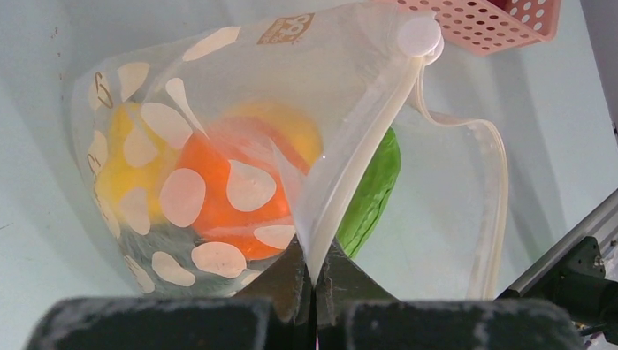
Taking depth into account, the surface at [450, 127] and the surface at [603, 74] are 38 cm apart.
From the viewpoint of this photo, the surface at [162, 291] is 25 cm away.
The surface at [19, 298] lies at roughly 26 cm from the camera.
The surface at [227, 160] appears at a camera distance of 19 cm.
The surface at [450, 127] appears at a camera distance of 42 cm.
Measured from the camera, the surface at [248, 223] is 18 cm away.
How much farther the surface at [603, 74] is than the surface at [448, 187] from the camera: 18 cm.
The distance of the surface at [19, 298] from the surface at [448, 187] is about 39 cm.
